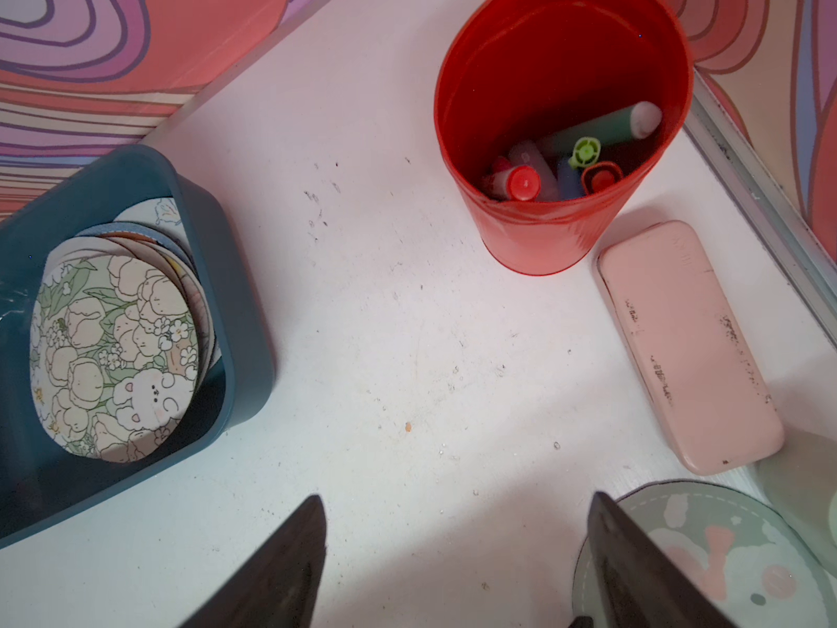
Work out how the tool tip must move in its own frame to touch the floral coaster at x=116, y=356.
In the gripper's own frame, the offset from the fingertips to the floral coaster at x=116, y=356 is 12.6 in to the left, 3.6 in down and 8.2 in forward.

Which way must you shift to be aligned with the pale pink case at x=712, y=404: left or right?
Right for the pale pink case.

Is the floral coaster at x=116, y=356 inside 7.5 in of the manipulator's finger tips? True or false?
false

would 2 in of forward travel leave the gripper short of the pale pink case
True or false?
true

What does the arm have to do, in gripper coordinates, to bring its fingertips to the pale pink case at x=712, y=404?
You'd move 6.9 in to the right, 2.9 in down and 5.2 in forward.

